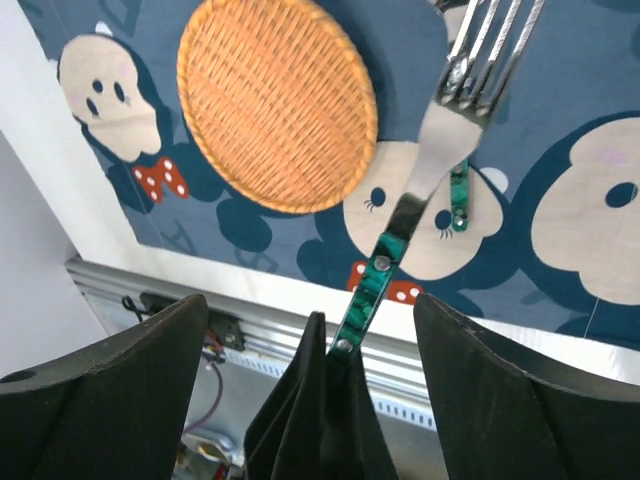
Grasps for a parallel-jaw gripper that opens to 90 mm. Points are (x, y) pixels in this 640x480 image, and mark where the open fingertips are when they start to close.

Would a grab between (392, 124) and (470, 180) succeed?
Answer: Yes

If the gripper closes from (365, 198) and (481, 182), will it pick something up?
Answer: Yes

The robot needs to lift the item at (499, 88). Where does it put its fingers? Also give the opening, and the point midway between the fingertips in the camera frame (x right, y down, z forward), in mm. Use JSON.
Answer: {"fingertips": [[384, 174], [458, 205]], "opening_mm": 35, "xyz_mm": [44, -23, 170]}

